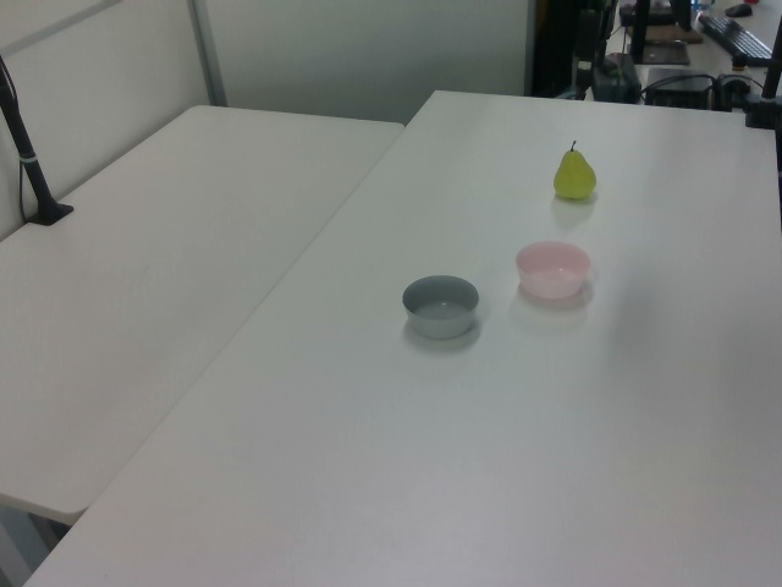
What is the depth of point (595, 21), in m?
0.96
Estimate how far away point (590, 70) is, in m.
1.01
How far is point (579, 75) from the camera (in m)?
1.01
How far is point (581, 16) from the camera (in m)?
0.96
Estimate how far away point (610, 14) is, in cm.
99.4
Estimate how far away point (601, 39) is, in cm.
99.3
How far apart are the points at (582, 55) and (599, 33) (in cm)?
5.3
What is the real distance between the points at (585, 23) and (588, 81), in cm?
8.3
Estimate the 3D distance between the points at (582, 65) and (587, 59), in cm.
2.1
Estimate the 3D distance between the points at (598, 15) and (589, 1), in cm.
3.4
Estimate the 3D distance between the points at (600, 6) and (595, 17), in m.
0.03
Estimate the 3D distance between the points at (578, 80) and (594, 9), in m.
0.09
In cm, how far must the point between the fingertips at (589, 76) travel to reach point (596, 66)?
4.3
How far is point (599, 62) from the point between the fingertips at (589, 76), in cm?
4.4
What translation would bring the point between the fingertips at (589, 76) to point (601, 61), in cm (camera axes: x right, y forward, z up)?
2.4, 2.5, 2.9
